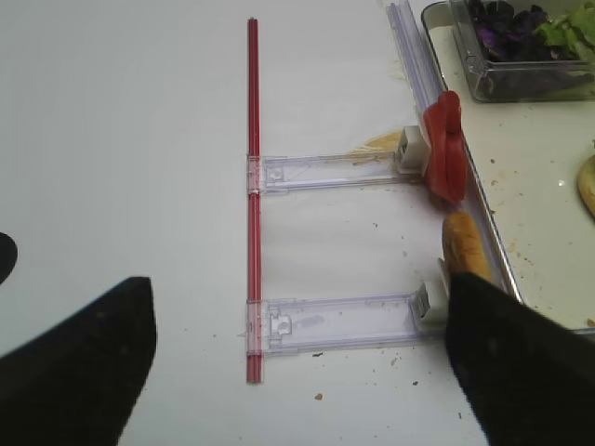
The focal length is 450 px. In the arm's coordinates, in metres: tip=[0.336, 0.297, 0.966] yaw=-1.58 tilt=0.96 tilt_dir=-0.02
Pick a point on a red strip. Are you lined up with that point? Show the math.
Red strip: pixel (255, 268)
Going straight down, the gripper lands at: (295, 424)
Error right in the image ≈ -0.030 m
Error up in the image ≈ 0.108 m
Image right, in the arm's axes = (cos(yaw), sin(yaw)) = (cos(-1.58), sin(-1.58)) = (-0.009, -1.000)
Image up, in the arm's axes = (-sin(yaw), cos(yaw)) = (1.000, -0.009)
Move = error right · image right + error up · image up = -0.030 · (-0.009, -1.000) + 0.108 · (1.000, -0.009) = (0.108, 0.029) m
Target = tip + move = (0.336, 0.297) + (0.108, 0.029) = (0.444, 0.326) m
Length of the move = √(0.108² + 0.029²) = 0.112 m
Lined up (within 0.02 m)? 0.112 ≥ 0.02, so no
